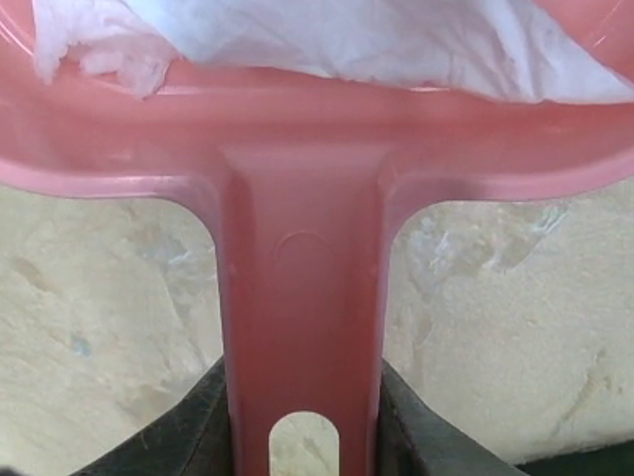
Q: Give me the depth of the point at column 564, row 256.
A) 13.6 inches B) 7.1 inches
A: B
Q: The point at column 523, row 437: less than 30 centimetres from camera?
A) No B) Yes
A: B
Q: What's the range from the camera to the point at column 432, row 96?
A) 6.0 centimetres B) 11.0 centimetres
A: B
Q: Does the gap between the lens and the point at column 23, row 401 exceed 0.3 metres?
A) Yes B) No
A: B
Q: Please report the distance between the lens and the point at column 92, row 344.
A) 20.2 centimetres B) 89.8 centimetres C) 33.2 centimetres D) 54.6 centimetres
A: A
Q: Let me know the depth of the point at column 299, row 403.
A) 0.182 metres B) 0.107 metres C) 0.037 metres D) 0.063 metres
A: B
